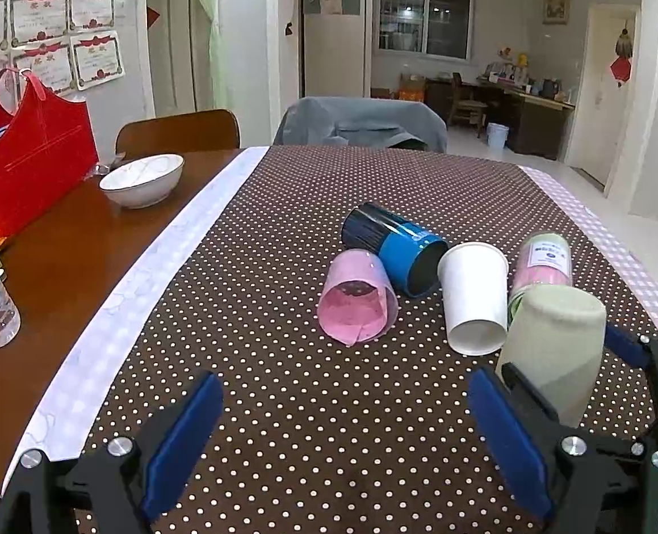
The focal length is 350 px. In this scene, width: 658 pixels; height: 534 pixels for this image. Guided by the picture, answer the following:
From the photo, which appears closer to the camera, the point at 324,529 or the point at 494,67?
the point at 324,529

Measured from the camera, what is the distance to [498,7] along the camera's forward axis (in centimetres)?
350.7

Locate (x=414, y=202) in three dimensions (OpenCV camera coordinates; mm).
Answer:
(137, -105, 543)

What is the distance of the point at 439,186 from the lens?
0.603 meters

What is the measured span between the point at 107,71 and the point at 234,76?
4.146 feet

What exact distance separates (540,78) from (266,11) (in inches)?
147.55

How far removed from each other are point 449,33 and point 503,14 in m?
0.905

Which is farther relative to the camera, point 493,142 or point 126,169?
point 493,142

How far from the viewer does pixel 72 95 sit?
81.2 centimetres

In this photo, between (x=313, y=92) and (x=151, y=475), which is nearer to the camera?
(x=151, y=475)

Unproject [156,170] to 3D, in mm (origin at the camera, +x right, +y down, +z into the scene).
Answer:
(-346, -194, 620)

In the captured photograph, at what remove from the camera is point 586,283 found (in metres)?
0.368

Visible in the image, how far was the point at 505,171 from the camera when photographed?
0.697 meters

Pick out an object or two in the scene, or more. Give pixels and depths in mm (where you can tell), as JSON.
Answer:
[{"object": "blue can", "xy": [395, 254], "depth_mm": 332}, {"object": "white paper cup", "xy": [473, 297], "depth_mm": 275}, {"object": "white bowl", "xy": [142, 179]}, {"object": "red bag", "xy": [26, 166]}, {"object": "pink cup", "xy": [358, 305], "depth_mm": 293}, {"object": "pink-and-green tube", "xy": [540, 263], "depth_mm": 295}]

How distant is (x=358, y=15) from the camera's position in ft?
9.860

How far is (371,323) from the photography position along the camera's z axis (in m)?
0.295

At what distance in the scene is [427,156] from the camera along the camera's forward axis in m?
0.752

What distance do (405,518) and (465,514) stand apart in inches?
1.62
